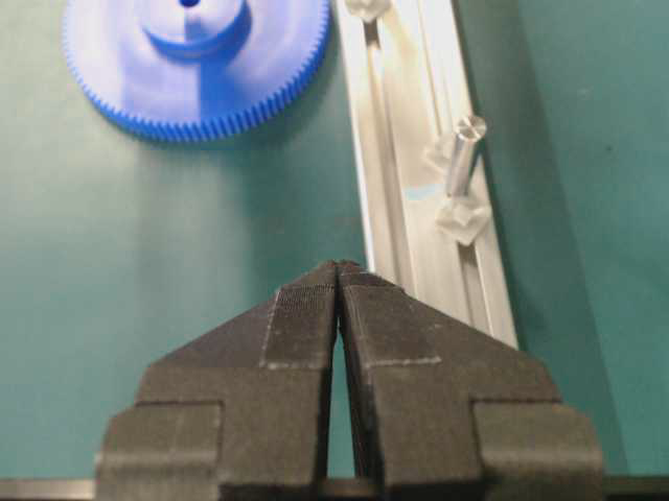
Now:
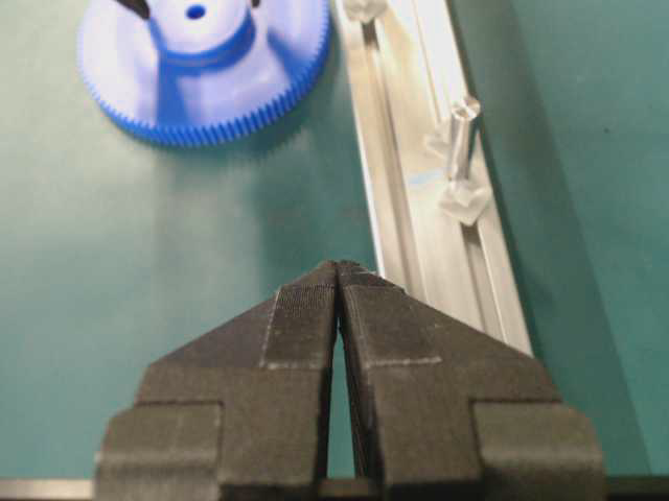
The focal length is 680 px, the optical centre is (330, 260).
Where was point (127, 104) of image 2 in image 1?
[111, 95]
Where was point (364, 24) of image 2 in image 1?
[366, 22]
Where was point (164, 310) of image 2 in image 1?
[146, 315]
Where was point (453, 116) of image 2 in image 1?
[457, 135]
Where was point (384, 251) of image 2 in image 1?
[377, 266]
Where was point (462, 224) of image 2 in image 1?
[459, 244]
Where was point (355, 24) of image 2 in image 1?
[357, 21]
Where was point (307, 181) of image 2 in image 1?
[300, 185]
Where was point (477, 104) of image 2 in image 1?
[482, 126]
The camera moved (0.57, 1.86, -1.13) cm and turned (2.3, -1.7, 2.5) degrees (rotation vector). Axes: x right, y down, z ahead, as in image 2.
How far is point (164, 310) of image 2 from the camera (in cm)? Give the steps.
Same point in image 1: (146, 315)
Lens distortion: small
Without the rotation = (146, 315) rotated by (-2.3, 1.7, -2.5) degrees = (170, 350)
Disparity in y = 350 - 310 = 40 px
Pixels from centre = 350 - 260 = 90 px
Depth = (focal length * move down - pixels from centre * move ahead) / disparity = (680 * 1.86 - 90 * (-1.13)) / 40 = (1264.8 - (-101.7)) / 40 = 1366.5 / 40 = 34.2 cm
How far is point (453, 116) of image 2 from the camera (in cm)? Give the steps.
Same point in image 1: (457, 135)
Lens distortion: small
Without the rotation = (457, 135) rotated by (-2.3, 1.7, -2.5) degrees = (472, 157)
Disparity in y = 157 - 116 = 41 px
Pixels from centre = 157 - 260 = -103 px
Depth = (focal length * move down - pixels from centre * move ahead) / disparity = (680 * 1.86 - (-103) * (-1.13)) / 41 = (1264.8 - 116.39) / 41 = 1148.41 / 41 = 28.0 cm
